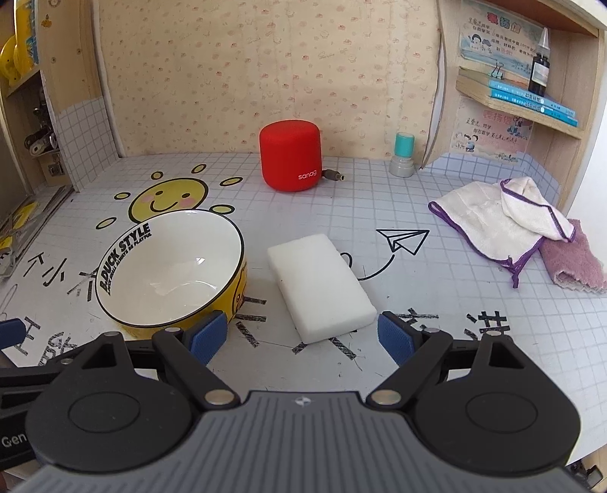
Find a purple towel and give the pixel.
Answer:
(573,258)

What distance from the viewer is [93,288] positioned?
0.239 metres

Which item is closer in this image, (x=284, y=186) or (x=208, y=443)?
(x=208, y=443)

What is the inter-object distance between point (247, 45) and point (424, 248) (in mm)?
373

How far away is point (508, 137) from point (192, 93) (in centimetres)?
52.5

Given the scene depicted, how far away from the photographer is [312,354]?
0.648 ft

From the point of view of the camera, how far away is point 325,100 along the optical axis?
38.8 cm

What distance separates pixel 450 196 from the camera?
33.1 centimetres

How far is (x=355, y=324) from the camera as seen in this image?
205mm

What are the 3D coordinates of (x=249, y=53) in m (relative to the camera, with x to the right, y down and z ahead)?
(-0.082, -0.290, 0.348)

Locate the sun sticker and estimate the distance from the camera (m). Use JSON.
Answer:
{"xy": [168, 198], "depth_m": 0.362}

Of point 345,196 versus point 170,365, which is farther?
point 345,196

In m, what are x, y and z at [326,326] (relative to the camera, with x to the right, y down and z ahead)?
(0.016, 0.057, 0.198)

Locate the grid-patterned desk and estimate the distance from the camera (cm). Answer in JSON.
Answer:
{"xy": [436, 303], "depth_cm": 22.7}

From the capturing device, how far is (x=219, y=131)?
17.75 inches

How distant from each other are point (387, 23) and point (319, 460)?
0.440 metres

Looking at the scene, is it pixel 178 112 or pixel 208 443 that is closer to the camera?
pixel 208 443

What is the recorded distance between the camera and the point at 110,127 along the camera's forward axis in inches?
17.79

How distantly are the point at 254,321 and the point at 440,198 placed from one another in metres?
0.269

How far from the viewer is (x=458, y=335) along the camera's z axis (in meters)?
0.200
